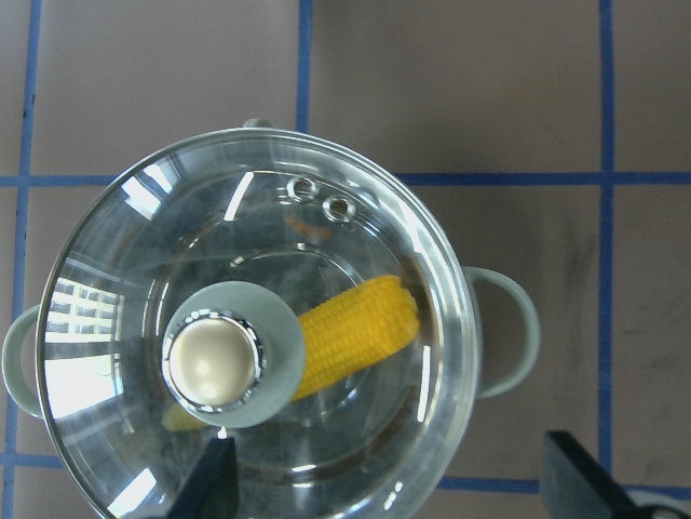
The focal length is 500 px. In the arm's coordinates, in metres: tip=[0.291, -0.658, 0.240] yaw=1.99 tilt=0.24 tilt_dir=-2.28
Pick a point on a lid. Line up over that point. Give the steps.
Lid: at (356, 271)
Spot straight below the gripper: (395, 376)
Offset right in the picture ~ -0.026 m
Offset up in the picture ~ 0.074 m
Picture right, in the arm's axes = (cos(yaw), sin(yaw)) = (cos(1.99), sin(1.99)) = (-0.407, 0.913)
Picture up, in the arm's axes = (-sin(yaw), cos(yaw)) = (-0.913, -0.407)
Move = offset right * picture right + offset up * picture up = -0.026 * (-0.407, 0.913) + 0.074 * (-0.913, -0.407) = (-0.057, -0.054) m
Goal = tip + move = (0.291, -0.658) + (-0.057, -0.054) = (0.234, -0.712) m
Length of the move = sqrt((-0.057)**2 + (-0.054)**2) = 0.079 m
Lined up before the move (within 0.02 m)? 0.079 >= 0.02, so no
